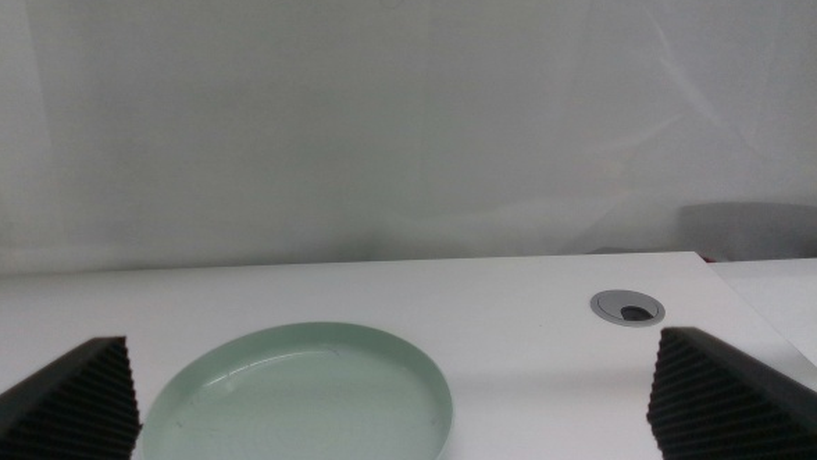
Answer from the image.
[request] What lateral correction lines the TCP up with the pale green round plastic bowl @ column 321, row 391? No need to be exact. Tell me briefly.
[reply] It's 4 cm left.
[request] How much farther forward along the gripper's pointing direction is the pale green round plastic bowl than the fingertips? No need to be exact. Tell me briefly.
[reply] 26 cm along the approach axis.
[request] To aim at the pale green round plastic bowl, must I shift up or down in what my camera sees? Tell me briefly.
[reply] I'd say down.
